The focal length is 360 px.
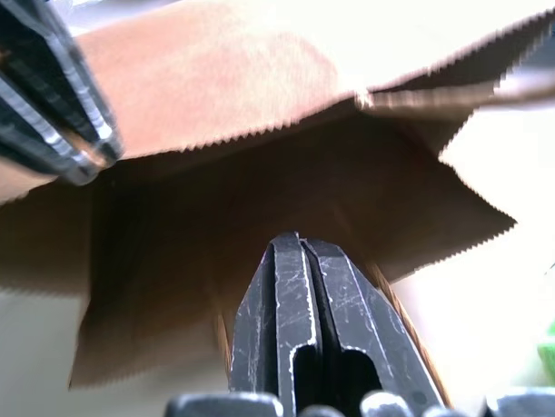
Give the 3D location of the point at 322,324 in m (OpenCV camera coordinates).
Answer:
(0.008, 0.020, 0.063)

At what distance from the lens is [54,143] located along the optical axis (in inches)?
3.11

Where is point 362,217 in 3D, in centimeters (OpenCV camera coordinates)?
(4.0, 0.4, 16.8)

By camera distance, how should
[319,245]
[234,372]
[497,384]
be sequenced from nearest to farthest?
1. [234,372]
2. [319,245]
3. [497,384]

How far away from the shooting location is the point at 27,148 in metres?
0.077

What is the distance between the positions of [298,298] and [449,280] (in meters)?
0.128

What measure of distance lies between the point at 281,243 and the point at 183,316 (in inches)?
3.64

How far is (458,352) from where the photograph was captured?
0.153 meters

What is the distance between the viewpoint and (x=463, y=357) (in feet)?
0.498

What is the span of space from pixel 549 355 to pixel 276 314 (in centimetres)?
14.7

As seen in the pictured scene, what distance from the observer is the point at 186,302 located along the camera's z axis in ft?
0.515

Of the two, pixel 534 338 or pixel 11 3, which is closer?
pixel 11 3

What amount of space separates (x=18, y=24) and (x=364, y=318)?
0.308 feet

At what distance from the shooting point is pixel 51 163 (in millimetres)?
80

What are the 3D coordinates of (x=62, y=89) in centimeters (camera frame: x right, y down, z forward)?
(-5.0, -2.8, 8.1)

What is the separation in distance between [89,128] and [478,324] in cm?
16.7

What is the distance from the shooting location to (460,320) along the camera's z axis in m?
0.159

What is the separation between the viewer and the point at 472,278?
167mm

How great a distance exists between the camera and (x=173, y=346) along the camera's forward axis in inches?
5.74

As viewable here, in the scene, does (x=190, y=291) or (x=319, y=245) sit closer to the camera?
(x=319, y=245)

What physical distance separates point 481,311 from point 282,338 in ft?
0.455

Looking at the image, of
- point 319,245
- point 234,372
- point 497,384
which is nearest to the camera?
point 234,372
